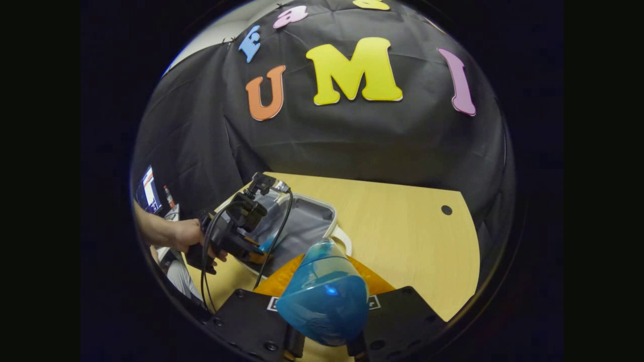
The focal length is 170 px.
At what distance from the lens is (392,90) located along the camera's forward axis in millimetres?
466

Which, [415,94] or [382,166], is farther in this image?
[382,166]

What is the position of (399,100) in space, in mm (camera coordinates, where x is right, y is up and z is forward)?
(308, 419, 483)

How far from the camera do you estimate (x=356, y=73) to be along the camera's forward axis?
18.70 inches

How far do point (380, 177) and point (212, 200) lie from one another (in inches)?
39.70

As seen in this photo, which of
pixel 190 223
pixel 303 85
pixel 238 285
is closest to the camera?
pixel 190 223

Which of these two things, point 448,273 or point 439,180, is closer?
point 448,273

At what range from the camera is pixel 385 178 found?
0.74 meters

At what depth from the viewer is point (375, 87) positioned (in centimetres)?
48.8

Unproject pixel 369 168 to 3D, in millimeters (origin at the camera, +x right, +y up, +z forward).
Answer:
(232, 147, 740)

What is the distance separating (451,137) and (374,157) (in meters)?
0.37

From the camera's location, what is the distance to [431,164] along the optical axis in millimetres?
593

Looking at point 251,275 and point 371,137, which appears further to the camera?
point 371,137

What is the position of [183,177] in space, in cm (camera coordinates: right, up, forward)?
(-86.3, 13.7, 77.8)

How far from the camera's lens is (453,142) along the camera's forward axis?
47.8 centimetres

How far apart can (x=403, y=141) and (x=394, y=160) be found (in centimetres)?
10.6

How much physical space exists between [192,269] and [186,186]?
0.70 m

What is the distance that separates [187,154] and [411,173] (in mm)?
1216

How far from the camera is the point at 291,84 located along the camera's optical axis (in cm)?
58.8

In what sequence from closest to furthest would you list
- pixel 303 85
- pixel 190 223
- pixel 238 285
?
1. pixel 190 223
2. pixel 238 285
3. pixel 303 85

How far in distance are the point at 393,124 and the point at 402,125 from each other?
0.04 metres

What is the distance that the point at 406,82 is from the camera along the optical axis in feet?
1.36

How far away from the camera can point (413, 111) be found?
1.590 feet
